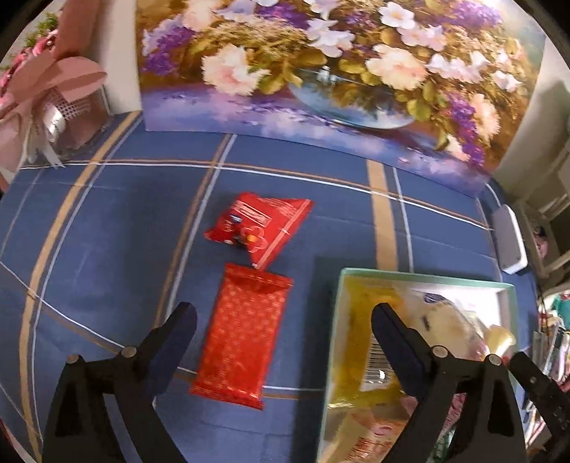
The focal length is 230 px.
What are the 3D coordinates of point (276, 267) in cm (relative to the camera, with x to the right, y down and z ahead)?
(-0.8, 3.3, 20.3)

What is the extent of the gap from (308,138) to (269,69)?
0.11 m

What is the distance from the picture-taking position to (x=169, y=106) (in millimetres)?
258

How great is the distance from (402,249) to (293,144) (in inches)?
7.67

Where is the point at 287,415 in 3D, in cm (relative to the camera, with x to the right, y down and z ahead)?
(0.2, 14.9, 13.8)

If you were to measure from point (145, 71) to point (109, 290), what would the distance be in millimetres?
292

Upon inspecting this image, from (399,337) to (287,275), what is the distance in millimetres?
132

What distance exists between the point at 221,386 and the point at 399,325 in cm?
13.8

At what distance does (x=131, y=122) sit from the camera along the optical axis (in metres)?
0.31

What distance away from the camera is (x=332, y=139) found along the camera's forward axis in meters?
0.28

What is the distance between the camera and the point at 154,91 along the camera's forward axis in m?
0.24

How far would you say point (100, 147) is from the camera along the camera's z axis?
0.889 ft

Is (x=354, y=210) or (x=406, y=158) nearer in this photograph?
(x=354, y=210)

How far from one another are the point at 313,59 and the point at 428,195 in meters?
0.24

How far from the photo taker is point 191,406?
13.2 cm

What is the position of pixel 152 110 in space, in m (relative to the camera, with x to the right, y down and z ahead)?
(-0.200, -0.187, 0.262)

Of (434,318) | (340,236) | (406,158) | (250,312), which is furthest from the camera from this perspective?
(406,158)

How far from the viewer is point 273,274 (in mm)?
195

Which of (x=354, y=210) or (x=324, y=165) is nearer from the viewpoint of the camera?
(x=354, y=210)

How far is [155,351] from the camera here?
0.205 feet

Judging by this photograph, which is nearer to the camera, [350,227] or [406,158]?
[350,227]

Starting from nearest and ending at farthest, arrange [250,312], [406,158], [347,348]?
[347,348] < [250,312] < [406,158]

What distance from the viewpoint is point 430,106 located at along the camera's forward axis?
215 mm
